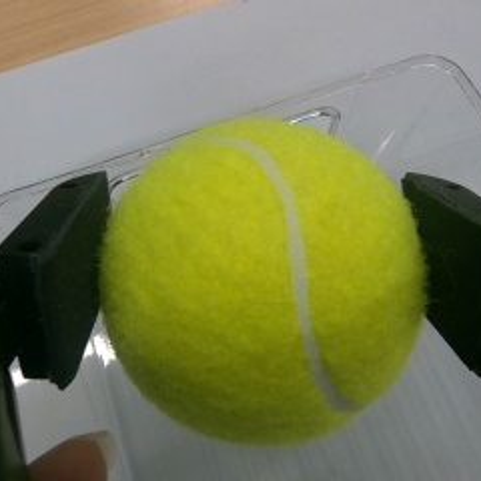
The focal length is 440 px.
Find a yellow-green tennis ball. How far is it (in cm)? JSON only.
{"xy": [263, 275], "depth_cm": 7.7}
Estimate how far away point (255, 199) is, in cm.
8.2
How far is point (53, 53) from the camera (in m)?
0.274
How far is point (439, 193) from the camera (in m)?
0.096
